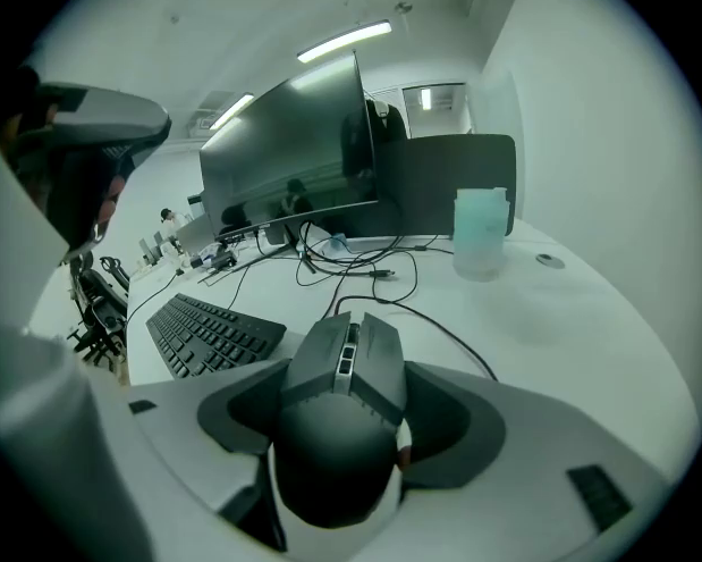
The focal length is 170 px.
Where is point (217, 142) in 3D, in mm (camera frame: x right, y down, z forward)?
(-421, -434, 363)

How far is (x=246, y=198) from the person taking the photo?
1.328ft

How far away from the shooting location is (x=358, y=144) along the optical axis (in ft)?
0.882

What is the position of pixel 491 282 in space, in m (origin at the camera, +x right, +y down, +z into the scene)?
(0.220, 0.002, 0.224)

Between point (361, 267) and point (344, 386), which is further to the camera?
point (361, 267)

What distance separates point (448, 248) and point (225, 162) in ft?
2.169

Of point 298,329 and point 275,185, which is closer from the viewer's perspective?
point 298,329

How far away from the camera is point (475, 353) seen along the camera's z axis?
0.446ft

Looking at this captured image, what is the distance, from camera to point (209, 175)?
1.384ft

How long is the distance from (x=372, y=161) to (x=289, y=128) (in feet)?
0.695

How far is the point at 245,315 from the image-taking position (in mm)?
212

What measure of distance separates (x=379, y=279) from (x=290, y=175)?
0.304m

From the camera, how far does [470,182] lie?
304mm

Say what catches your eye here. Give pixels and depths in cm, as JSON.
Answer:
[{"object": "black wired mouse", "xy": [341, 412], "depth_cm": 5.9}]

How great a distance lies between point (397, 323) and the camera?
19.9 cm

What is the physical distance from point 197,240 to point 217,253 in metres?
0.313

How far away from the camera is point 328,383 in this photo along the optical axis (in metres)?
0.069

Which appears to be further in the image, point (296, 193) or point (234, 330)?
point (296, 193)
